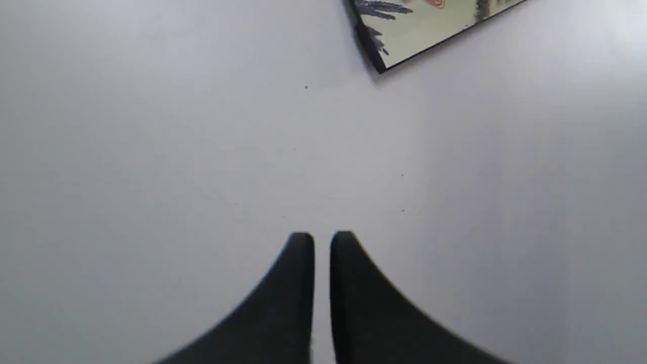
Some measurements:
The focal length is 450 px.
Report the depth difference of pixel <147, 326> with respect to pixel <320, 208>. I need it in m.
-0.039 m
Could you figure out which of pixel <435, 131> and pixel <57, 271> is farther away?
pixel <435, 131>
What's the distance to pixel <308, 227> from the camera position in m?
0.235 m
